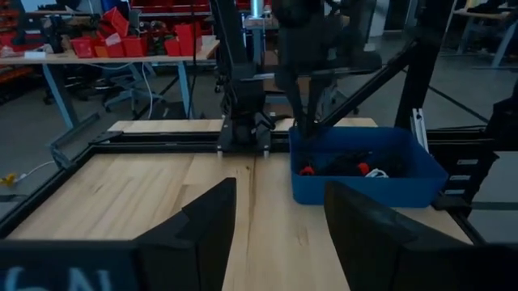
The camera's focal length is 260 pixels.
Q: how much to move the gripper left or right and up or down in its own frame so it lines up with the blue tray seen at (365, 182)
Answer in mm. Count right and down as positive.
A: +159, +142
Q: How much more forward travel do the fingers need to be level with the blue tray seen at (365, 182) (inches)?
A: 11.2
